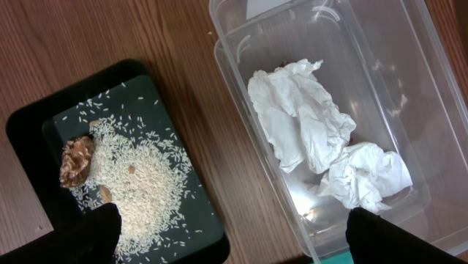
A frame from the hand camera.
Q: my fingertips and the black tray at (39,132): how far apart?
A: Approximately 34.0 cm.
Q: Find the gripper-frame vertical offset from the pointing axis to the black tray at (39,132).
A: Down by 6.5 cm.
